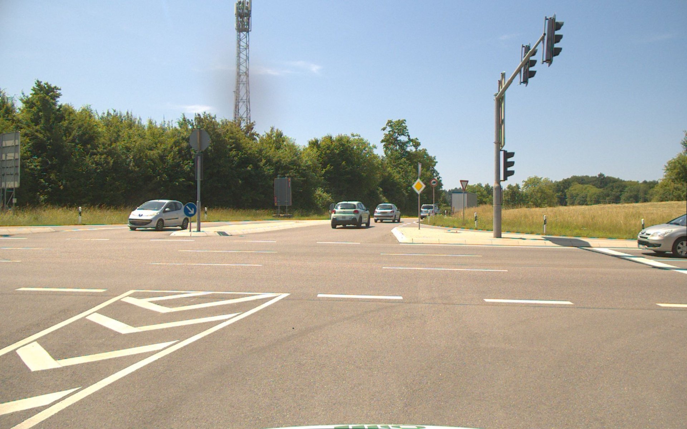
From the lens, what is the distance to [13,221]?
105 ft

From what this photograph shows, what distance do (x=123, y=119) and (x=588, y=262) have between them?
5615cm

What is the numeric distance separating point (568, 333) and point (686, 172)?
82519 millimetres

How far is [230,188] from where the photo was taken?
6223 centimetres

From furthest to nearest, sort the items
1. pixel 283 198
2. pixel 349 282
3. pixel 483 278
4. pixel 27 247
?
pixel 283 198 > pixel 27 247 > pixel 483 278 > pixel 349 282

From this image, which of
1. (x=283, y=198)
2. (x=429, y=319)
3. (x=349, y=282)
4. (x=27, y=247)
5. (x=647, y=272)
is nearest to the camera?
(x=429, y=319)

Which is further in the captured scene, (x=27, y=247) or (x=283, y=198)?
(x=283, y=198)

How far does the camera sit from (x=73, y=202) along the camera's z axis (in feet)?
165

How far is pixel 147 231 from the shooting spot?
28.0 m

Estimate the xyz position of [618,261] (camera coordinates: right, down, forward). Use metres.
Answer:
(7.67, 1.38, 16.44)

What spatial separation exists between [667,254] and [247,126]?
56613 mm

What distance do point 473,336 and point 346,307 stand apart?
2406mm

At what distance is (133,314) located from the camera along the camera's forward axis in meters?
8.30

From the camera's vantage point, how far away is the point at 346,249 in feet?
61.9

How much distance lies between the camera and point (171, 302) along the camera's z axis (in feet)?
30.4

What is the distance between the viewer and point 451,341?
6.83 meters

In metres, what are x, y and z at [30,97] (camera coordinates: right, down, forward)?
(-29.20, -9.96, 52.99)

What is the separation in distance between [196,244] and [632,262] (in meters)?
13.9

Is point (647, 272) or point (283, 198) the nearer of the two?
point (647, 272)

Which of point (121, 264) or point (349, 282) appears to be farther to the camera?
point (121, 264)

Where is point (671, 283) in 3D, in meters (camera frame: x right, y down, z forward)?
(6.87, 1.47, 12.30)

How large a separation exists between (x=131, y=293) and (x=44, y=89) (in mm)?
50605

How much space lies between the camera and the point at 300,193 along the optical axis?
244 ft
